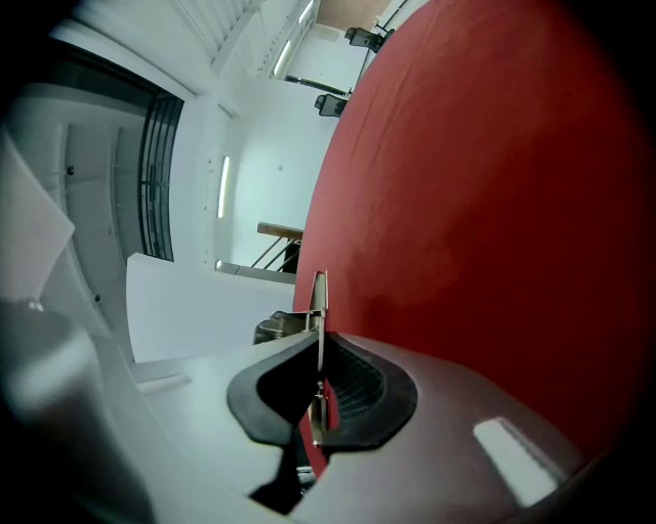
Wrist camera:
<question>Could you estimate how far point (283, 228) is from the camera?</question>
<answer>About 2254 millimetres from the camera.</answer>
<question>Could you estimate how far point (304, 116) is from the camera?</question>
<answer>About 2299 millimetres from the camera.</answer>
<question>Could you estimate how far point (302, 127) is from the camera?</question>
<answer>About 2415 millimetres from the camera.</answer>
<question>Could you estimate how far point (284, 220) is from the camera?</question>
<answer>About 3267 millimetres from the camera.</answer>
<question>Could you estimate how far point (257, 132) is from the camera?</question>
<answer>About 2308 millimetres from the camera.</answer>
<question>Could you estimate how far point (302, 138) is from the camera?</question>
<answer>About 2531 millimetres from the camera.</answer>
